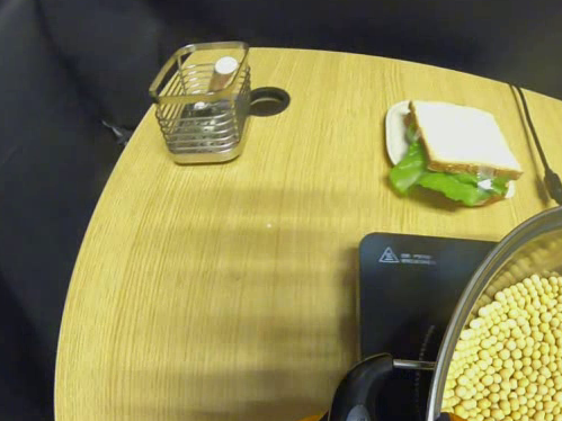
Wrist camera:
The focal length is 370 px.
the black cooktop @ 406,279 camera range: 8 inches
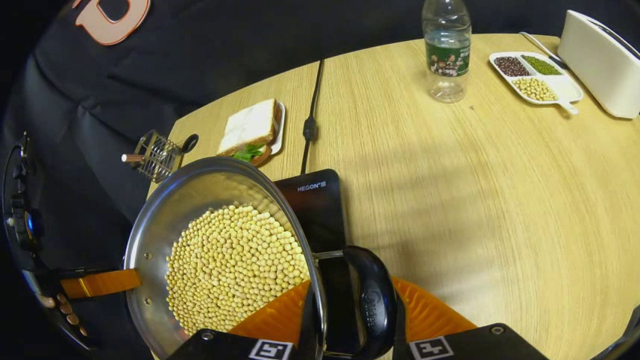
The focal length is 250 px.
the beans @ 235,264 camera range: 8 inches
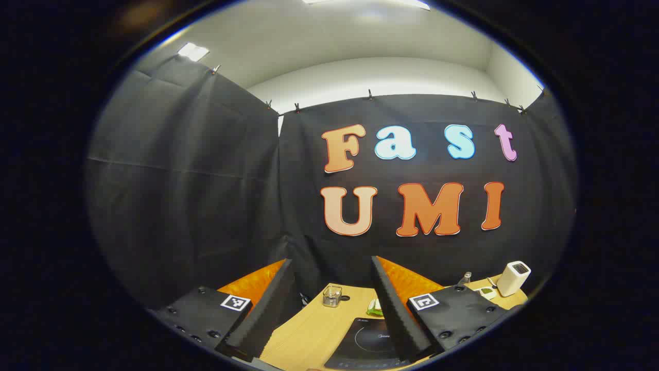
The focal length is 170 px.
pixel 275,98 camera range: 65 inches
